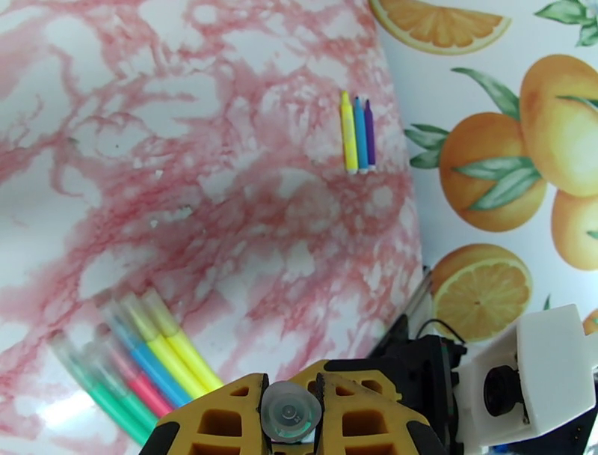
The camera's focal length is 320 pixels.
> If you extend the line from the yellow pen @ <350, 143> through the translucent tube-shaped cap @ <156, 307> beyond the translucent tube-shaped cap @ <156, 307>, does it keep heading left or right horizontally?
left
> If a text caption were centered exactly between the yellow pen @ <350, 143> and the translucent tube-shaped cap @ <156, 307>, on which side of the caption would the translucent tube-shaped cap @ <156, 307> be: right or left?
left
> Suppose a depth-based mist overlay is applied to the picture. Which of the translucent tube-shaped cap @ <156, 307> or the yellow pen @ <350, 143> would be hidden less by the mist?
the translucent tube-shaped cap
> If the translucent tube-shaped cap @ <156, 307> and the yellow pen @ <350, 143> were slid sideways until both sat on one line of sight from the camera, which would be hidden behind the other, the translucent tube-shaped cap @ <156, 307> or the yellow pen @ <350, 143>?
the yellow pen
